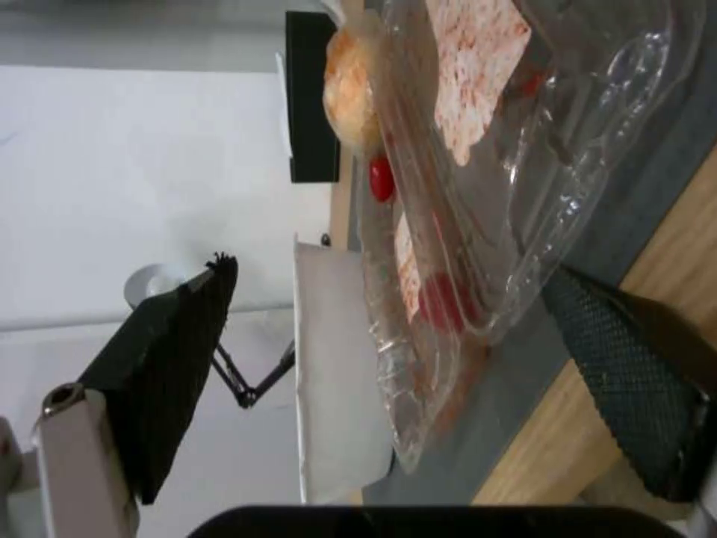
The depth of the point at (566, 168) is 4.8in.
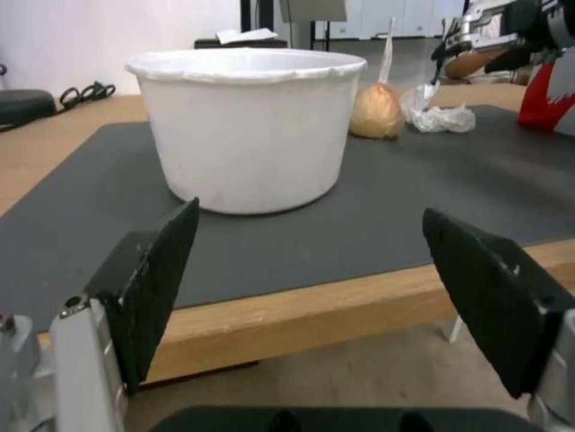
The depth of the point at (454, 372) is 43.1in.
